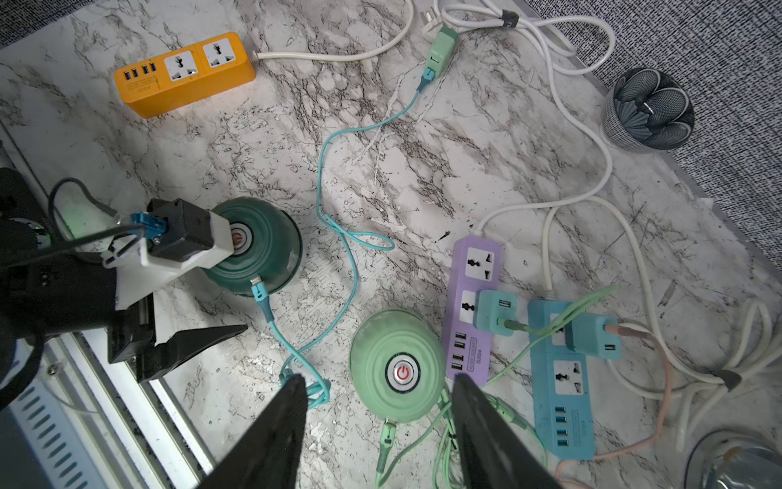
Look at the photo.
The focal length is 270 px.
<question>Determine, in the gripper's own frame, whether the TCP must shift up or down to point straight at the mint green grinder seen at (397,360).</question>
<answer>down</answer>
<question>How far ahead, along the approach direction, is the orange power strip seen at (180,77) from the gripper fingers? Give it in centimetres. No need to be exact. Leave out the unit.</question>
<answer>34</answer>
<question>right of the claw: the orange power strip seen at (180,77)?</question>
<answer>no</answer>
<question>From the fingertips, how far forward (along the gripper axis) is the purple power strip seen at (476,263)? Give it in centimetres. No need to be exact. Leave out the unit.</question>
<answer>23</answer>
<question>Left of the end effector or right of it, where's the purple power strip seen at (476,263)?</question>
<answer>right</answer>
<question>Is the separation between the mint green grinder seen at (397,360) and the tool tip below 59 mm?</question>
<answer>no</answer>
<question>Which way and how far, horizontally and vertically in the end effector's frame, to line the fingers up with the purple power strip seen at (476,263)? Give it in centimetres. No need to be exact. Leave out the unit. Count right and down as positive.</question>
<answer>(12, 9)</answer>
